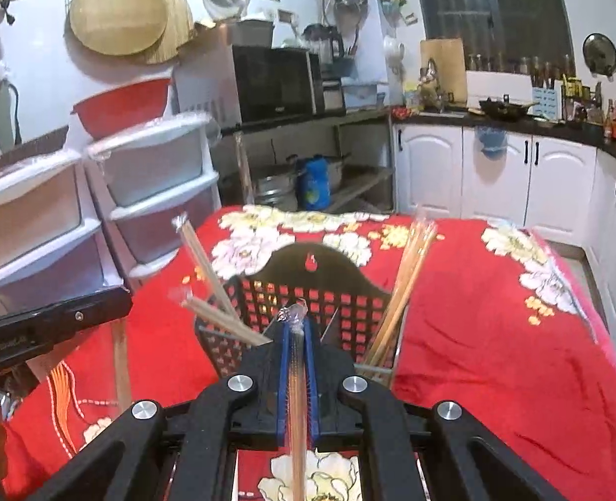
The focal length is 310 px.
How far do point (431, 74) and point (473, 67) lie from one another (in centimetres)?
45.7

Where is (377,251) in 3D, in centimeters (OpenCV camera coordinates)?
(12.0, 0.2, 52.4)

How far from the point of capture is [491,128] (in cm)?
131.9

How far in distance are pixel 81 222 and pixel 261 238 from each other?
17.35 inches

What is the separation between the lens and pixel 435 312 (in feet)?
1.239

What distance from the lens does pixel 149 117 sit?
0.659 metres

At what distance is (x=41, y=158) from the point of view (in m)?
0.439

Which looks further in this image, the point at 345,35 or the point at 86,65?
the point at 345,35

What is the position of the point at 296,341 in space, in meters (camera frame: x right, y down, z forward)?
(-0.004, 0.032, 0.107)

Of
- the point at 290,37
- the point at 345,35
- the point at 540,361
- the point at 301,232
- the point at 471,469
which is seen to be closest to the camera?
the point at 471,469

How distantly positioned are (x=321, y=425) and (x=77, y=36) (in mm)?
1114

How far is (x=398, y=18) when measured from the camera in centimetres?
170.2

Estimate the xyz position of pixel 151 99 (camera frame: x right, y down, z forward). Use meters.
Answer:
(-0.393, -0.381, 0.633)

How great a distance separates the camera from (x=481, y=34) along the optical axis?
5.096ft

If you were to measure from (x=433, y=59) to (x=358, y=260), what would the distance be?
1765 millimetres

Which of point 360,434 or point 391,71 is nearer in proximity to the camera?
point 360,434

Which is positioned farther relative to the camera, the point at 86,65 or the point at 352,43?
the point at 352,43

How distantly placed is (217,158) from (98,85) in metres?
0.505

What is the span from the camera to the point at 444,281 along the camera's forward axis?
0.433 meters

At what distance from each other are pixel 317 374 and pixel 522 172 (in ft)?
5.760

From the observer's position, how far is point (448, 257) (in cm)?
48.7

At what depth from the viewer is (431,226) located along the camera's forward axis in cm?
22.1

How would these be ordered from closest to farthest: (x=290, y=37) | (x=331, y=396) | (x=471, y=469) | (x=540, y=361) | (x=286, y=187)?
(x=471, y=469) → (x=331, y=396) → (x=540, y=361) → (x=286, y=187) → (x=290, y=37)
